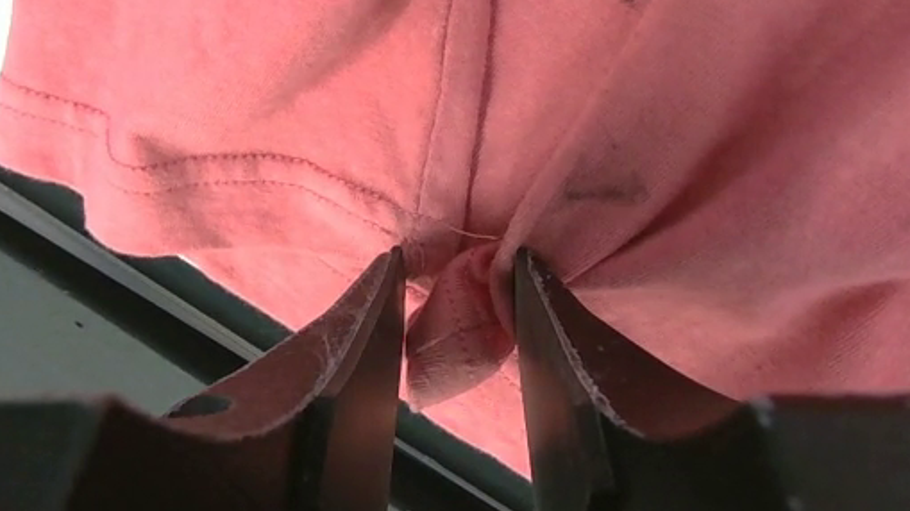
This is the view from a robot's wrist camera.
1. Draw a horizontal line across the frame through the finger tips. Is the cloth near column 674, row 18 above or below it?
above
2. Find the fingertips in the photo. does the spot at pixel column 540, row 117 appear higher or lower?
higher
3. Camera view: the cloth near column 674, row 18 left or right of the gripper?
right
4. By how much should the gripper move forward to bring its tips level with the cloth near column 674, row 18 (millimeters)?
14
